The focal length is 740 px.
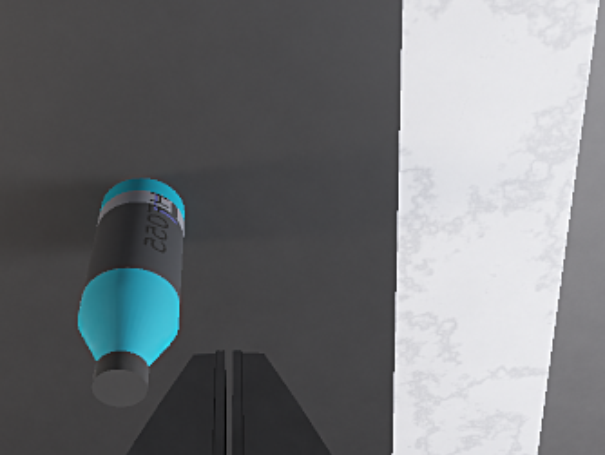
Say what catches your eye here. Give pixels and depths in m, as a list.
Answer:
- bottle (133, 287): 0.426 m

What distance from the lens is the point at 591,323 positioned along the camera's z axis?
5.266 ft

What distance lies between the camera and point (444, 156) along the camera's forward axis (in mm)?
526

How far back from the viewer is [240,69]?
46.7 centimetres

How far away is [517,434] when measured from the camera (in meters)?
0.73

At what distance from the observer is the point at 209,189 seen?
52.3 cm

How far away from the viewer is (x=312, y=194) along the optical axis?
53.4cm

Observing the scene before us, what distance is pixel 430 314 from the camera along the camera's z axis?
0.62m

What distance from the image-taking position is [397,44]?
0.47 metres
